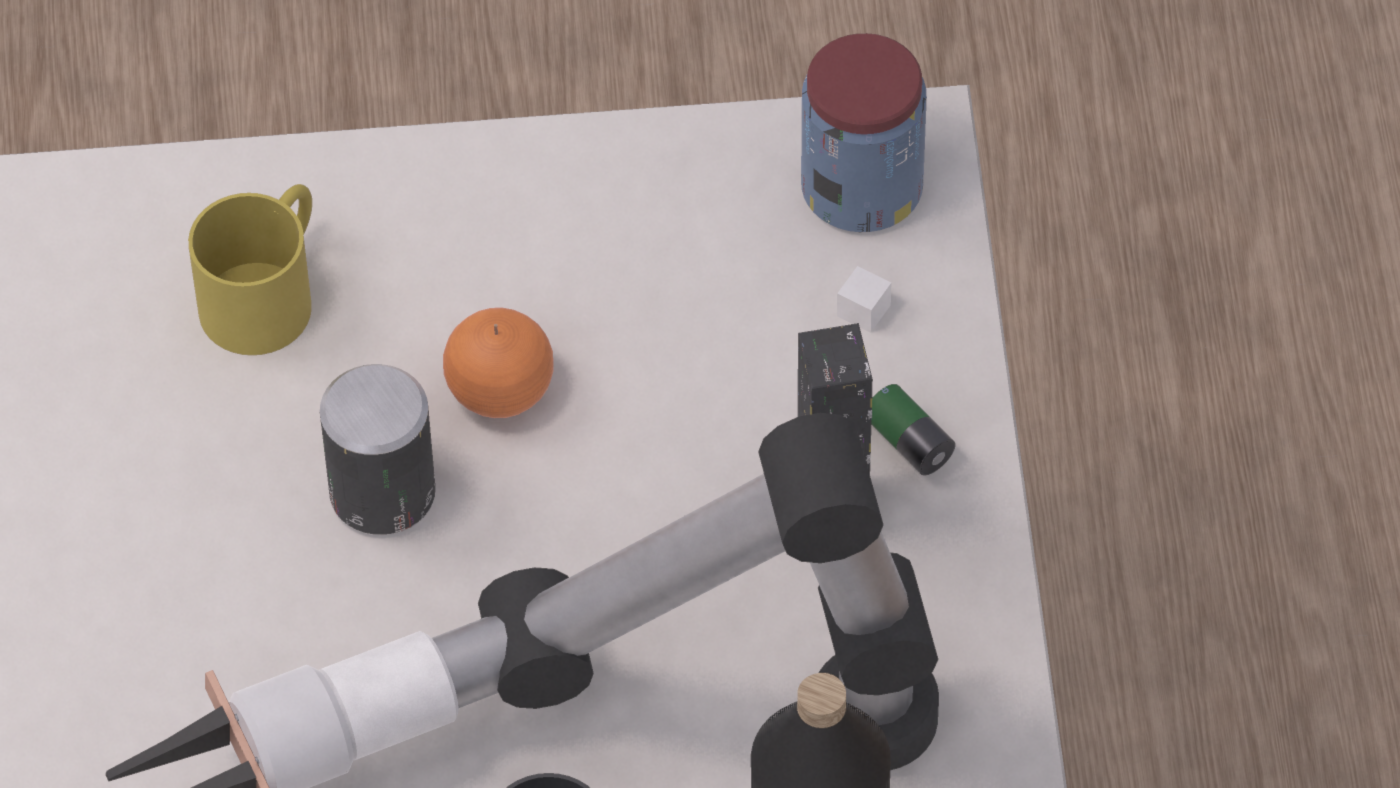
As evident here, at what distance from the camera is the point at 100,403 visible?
12.908ft

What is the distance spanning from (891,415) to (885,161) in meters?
0.19

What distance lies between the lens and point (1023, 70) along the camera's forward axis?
5042mm

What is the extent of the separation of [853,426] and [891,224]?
0.49 m

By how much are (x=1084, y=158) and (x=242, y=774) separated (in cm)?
154.6

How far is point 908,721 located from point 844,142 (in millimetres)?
436

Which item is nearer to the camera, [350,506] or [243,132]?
[350,506]

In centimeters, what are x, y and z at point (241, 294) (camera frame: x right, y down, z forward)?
(-32.0, -6.9, 389.4)

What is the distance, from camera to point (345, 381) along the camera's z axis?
3.81 meters

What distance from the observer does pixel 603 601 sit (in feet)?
11.98

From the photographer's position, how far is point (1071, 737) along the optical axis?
4649mm

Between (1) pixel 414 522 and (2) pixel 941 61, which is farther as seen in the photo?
(2) pixel 941 61

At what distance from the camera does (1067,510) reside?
4775 millimetres

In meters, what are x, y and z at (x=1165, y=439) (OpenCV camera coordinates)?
(0.402, 0.039, 4.815)

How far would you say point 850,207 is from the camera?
3.98 m

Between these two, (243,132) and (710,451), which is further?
(243,132)

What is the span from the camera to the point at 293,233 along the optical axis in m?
3.94
